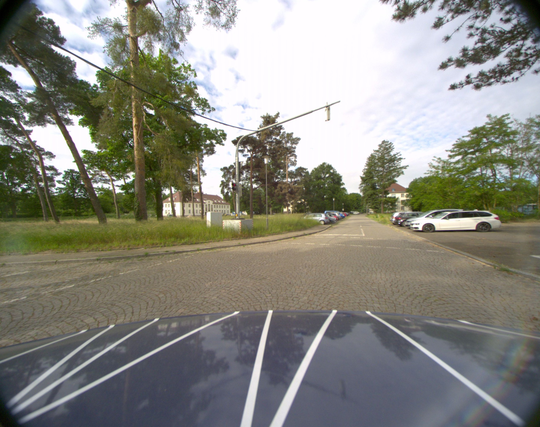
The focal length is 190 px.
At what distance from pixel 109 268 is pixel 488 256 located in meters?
13.7

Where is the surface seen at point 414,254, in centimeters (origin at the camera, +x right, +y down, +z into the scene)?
(588, 158, 776)

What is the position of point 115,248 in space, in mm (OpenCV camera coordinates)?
(-6863, 1465, 8372)

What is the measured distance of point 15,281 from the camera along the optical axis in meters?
5.17

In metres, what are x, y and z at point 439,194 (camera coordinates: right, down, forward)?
(19.55, -2.47, 22.05)

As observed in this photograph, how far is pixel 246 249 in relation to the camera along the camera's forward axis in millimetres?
9078

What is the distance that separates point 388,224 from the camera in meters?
23.8

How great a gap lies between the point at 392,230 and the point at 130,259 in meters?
19.6

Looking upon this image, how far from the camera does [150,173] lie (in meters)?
18.6

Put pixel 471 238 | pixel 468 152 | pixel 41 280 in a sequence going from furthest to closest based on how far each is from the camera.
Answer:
pixel 468 152 > pixel 471 238 > pixel 41 280

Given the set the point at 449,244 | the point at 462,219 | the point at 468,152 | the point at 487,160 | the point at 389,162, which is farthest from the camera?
the point at 389,162

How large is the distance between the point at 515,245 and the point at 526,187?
40.6 ft

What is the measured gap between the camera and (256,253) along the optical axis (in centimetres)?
806

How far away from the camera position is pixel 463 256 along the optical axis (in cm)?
727

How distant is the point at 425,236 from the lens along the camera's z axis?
12.7m

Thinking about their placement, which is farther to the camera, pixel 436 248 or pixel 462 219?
pixel 462 219

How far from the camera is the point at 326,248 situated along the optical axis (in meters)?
9.26

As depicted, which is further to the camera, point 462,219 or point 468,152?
point 468,152

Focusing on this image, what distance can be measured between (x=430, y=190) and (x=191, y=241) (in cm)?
2642

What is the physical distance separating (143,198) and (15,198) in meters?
93.5

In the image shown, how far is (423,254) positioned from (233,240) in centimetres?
898

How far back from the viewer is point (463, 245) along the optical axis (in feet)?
30.4

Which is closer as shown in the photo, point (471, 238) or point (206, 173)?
point (471, 238)
